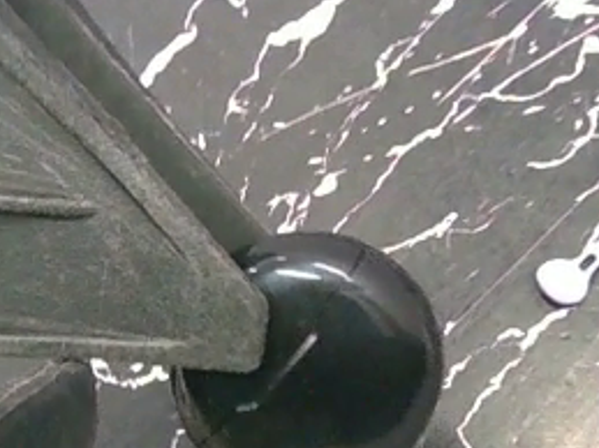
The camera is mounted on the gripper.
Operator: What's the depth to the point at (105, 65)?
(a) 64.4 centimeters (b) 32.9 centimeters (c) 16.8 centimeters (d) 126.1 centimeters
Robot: c
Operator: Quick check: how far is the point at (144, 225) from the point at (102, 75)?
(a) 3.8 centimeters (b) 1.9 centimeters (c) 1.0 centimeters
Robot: a
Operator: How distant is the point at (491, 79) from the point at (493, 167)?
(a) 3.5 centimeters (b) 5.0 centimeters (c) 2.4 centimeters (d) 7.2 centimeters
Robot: a
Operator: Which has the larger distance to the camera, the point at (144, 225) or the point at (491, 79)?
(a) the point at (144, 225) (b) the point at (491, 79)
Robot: b
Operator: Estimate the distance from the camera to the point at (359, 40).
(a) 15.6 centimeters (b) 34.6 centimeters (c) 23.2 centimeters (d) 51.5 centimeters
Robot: b
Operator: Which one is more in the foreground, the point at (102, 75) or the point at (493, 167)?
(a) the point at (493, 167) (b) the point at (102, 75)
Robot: b
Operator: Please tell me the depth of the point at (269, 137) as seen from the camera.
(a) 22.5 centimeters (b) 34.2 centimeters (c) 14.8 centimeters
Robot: b
